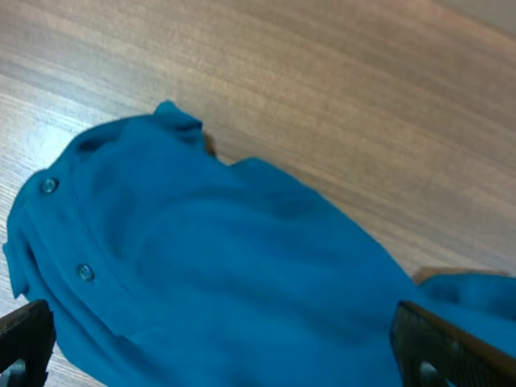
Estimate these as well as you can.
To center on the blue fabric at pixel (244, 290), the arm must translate right.
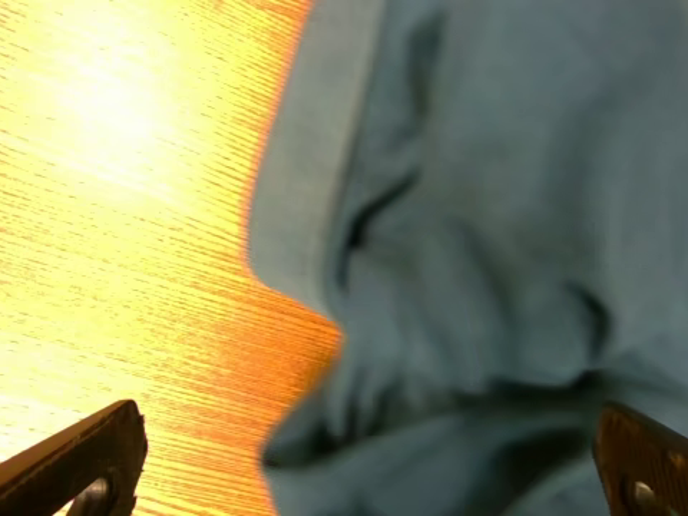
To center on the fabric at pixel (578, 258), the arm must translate right.
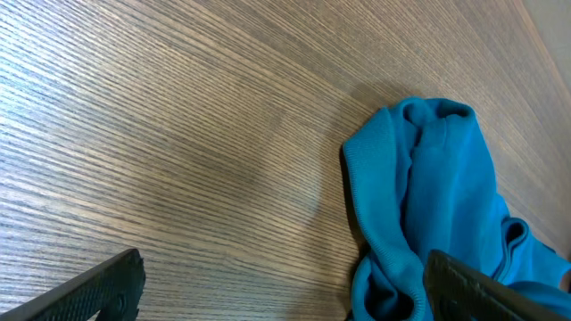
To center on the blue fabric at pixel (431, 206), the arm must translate right.
